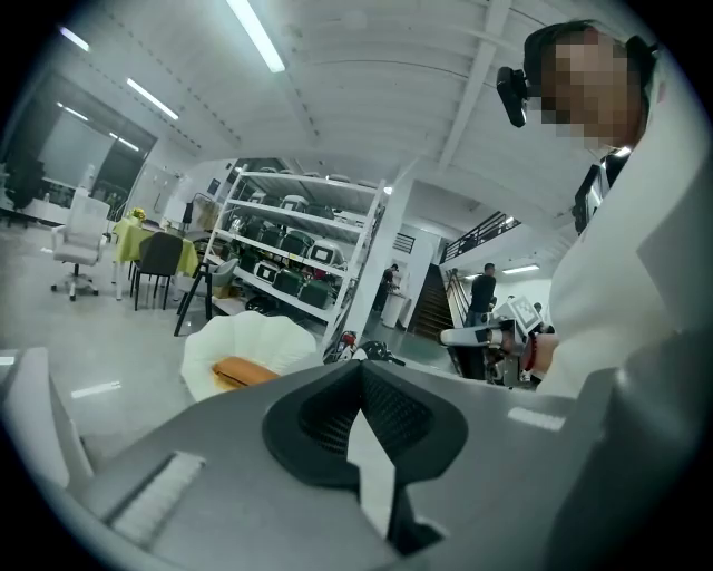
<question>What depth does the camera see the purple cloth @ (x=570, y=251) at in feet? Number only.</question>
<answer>No purple cloth visible.</answer>
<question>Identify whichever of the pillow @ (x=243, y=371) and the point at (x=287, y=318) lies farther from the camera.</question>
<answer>point at (x=287, y=318)</answer>
